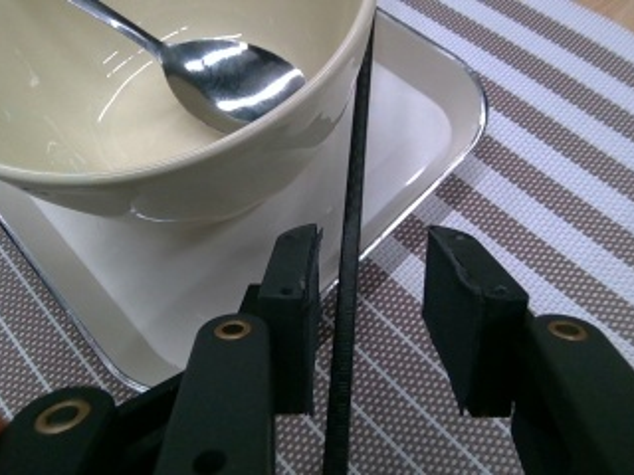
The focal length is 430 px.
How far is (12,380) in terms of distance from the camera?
14.0 cm

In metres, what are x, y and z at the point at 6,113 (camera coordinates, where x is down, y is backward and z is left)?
(-0.035, -0.122, 0.086)

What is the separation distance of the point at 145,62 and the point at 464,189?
131mm

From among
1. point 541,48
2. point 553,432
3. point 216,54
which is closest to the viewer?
point 553,432

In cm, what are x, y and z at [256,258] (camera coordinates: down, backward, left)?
(0.7, -14.9, 2.1)

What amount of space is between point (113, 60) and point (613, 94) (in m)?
0.193

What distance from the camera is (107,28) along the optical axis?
15.7cm

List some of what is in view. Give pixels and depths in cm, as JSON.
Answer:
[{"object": "thin black stick", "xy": [351, 246], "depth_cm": 11.2}, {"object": "white tray", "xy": [411, 127], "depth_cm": 16.3}, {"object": "cream bowl", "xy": [143, 119], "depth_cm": 16.4}]

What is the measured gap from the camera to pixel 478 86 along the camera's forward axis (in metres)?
0.146

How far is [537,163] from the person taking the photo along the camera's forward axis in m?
0.155

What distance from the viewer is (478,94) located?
0.146m

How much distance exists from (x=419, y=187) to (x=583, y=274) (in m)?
0.061

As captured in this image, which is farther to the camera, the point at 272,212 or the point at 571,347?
the point at 272,212

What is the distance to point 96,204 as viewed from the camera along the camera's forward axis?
0.320 ft

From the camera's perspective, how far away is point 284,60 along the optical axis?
14.8cm

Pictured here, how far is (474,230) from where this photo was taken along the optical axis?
0.146m

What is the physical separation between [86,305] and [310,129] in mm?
101

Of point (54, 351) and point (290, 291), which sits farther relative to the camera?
point (54, 351)
